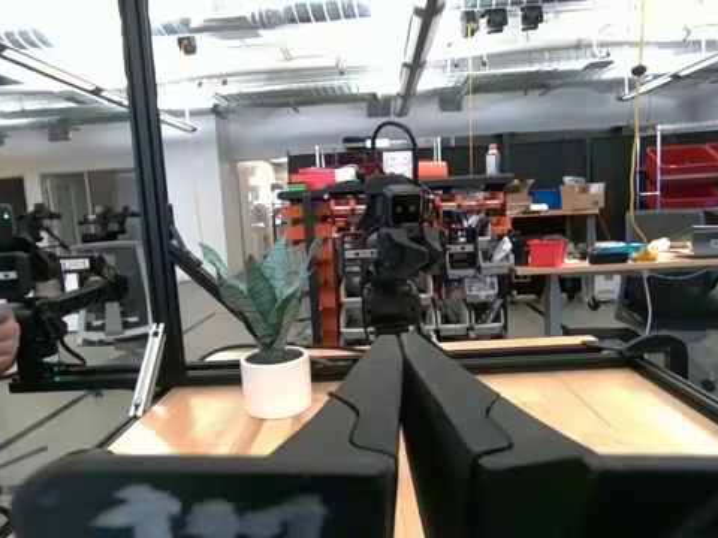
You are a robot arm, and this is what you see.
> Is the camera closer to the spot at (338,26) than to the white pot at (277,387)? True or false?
False.
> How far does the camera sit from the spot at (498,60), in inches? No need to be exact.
175 in.
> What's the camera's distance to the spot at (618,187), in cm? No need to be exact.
385 cm.
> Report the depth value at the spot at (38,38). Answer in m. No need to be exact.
3.77 m.
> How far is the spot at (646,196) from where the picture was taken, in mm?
3608 mm.
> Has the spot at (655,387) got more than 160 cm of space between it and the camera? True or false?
False.
